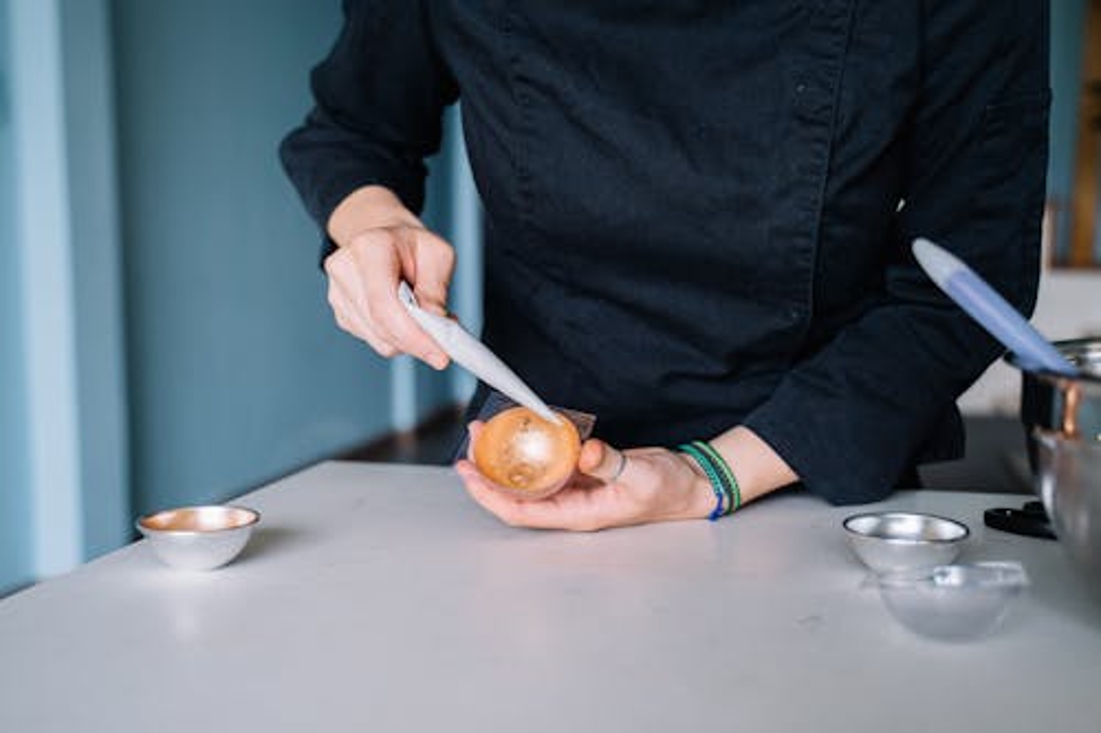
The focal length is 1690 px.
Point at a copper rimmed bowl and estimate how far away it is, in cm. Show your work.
Pixel: (199, 535)
Endpoints: (146, 538), (252, 529)
Apparent size = sqrt((252 - 146)^2 + (538 - 529)^2) = 106 px
Actual size ≈ 6.6 cm
Depth = focal length * actual size / apparent size = 1690 * 6.6 / 106 = 105.2 cm
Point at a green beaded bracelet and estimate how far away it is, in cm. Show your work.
Pixel: (712, 476)
Endpoints: (694, 441), (729, 511)
Apparent size = sqrt((729 - 694)^2 + (511 - 441)^2) = 78 px
Actual size ≈ 5.6 cm
Depth = focal length * actual size / apparent size = 1690 * 5.6 / 78 = 121.3 cm
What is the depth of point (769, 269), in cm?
129.8
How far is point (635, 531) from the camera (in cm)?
115.4
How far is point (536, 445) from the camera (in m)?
1.155
